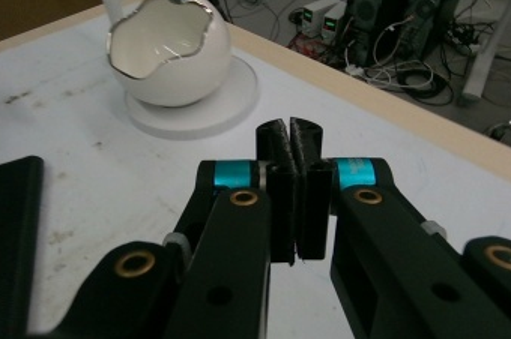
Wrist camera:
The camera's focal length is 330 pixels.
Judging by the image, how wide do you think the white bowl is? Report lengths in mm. 122 millimetres.
